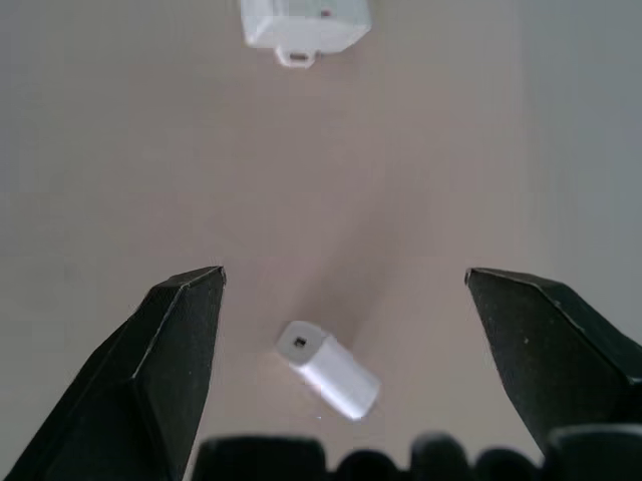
Compare the depth of the surface at (518, 326) and the surface at (281, 356). Which is farther? Answer: surface at (281, 356)
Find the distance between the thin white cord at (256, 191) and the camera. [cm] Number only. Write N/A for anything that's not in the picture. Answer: N/A
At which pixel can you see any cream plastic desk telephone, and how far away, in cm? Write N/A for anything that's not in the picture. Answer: N/A
Need depth of the surface at (172, 464) from the camera. [cm] Number only. Answer: 6.7
At which pixel can you see a white charger, and how far away, in cm? Write N/A for anything that's not in the picture. Answer: (329, 369), 21.1 centimeters
